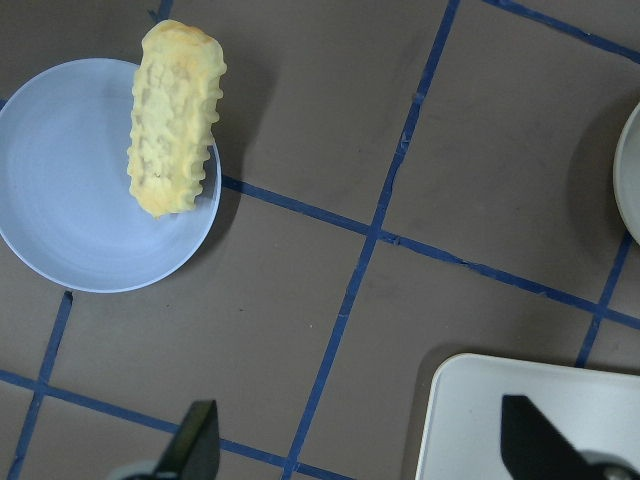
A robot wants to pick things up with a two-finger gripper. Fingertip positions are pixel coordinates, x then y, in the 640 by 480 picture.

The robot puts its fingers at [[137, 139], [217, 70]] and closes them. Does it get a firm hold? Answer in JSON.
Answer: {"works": false, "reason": "finger_hits_object"}

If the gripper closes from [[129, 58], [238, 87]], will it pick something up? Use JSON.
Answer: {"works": true}

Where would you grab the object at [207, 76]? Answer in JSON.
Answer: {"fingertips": [[122, 88], [230, 122]]}

